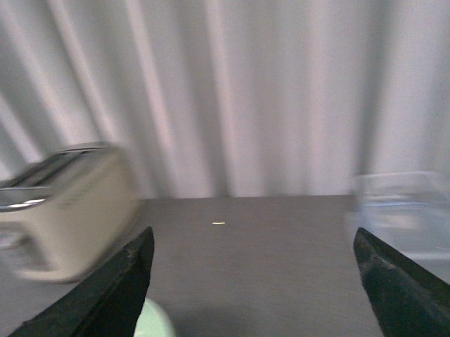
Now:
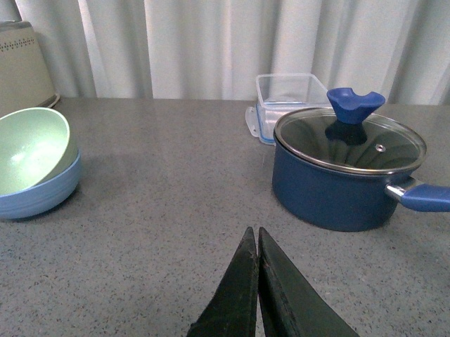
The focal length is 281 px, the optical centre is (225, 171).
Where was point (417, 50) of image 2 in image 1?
out of view
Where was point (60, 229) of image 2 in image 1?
out of view
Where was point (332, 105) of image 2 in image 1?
out of view
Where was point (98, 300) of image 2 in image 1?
out of view
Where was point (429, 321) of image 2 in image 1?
out of view
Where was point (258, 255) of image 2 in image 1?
on the gripper
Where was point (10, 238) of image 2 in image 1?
out of view
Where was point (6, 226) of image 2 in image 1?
out of view
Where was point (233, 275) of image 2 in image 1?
on the gripper
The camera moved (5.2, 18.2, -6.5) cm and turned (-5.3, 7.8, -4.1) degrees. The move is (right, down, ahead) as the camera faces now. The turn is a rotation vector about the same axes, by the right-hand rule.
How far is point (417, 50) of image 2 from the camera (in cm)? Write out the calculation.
Match in image 1: out of view, so can't triangulate
Depth by eye ~ 67.3 cm
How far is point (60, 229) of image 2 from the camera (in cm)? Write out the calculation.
Match in image 1: out of view, so can't triangulate
Depth by eye ~ 32.8 cm
